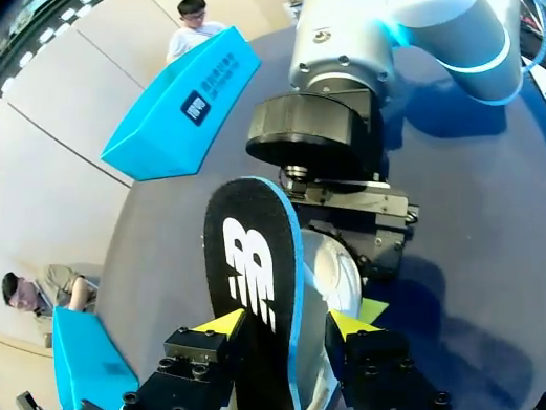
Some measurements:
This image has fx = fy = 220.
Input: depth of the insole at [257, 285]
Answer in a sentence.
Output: The distance from the camera to the insole at [257, 285] comes out to 0.106 m.
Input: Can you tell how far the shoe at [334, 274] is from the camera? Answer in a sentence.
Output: The photo places the shoe at [334, 274] at a depth of 0.108 m.
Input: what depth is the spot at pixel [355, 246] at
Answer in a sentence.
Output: The spot at pixel [355, 246] sits 0.202 m from the camera.
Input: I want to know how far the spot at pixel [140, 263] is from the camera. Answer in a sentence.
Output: The photo places the spot at pixel [140, 263] at a depth of 0.371 m.
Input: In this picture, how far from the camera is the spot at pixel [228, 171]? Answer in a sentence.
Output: The distance from the camera to the spot at pixel [228, 171] is 0.346 m.
